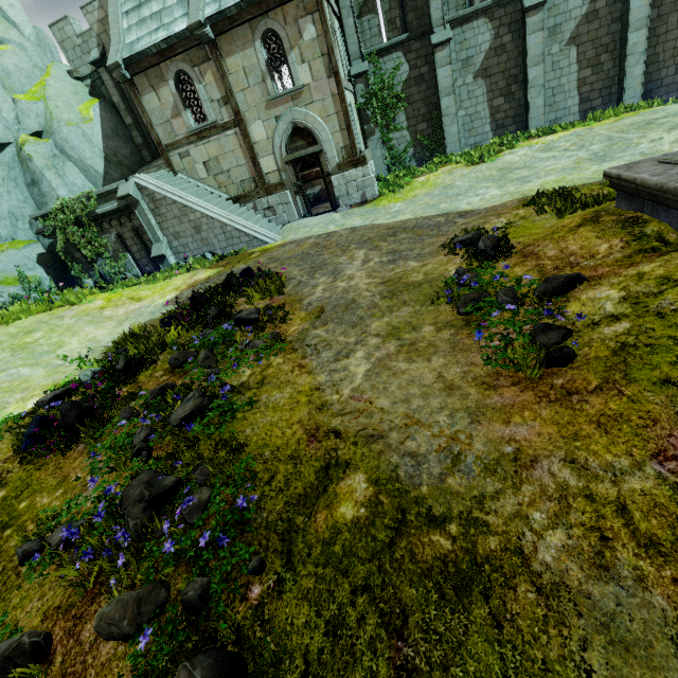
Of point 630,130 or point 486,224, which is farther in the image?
point 630,130

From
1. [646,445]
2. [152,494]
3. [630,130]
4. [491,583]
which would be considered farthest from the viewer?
[630,130]

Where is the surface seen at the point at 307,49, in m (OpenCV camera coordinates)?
(-1.15, -10.64, 12.45)

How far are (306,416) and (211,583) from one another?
191 cm

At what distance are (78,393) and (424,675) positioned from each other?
742 cm

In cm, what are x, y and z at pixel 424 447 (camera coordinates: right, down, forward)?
(84, 108, 336)

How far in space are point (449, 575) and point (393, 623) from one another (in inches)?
19.4

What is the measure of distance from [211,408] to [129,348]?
3.76 meters

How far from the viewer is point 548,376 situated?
3523 mm

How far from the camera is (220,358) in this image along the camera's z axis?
6.31 metres

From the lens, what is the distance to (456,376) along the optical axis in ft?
13.4

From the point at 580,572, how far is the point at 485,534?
1.90 feet

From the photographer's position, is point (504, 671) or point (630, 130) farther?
point (630, 130)

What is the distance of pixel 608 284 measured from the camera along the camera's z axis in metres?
4.20

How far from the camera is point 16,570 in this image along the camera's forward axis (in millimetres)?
3518

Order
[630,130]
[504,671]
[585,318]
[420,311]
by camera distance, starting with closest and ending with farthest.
1. [504,671]
2. [585,318]
3. [420,311]
4. [630,130]

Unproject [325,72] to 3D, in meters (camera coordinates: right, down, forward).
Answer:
(-0.50, -10.02, 12.75)

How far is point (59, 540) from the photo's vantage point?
353 cm

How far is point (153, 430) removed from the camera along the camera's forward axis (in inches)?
188

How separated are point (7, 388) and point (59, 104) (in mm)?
16618

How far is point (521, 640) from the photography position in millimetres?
2012

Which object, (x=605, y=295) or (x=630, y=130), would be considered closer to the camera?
(x=605, y=295)

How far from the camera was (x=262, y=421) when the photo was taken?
4426 mm
